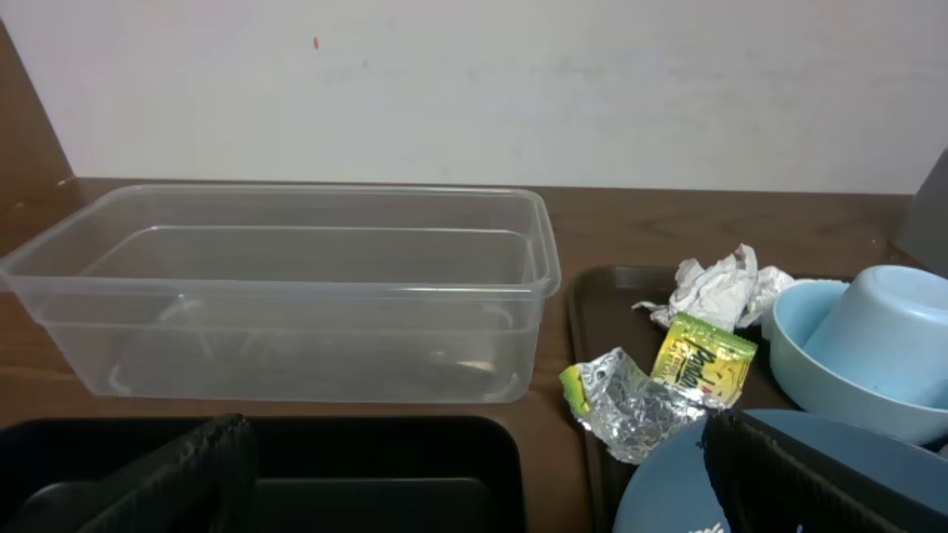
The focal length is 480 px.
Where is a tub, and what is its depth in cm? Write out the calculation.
Pixel: (296, 289)
Edge pixels: (10, 288), (548, 297)
Size in pixels = √((548 - 10)² + (297 - 288)²) = 538 px
Physical size ≈ 29.1 cm
Depth = focal length × physical size / size in pixels = 480 × 29.1 / 538 = 26.0 cm
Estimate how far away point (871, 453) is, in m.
0.234
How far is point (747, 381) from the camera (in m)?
0.333
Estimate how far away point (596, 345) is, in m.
0.363
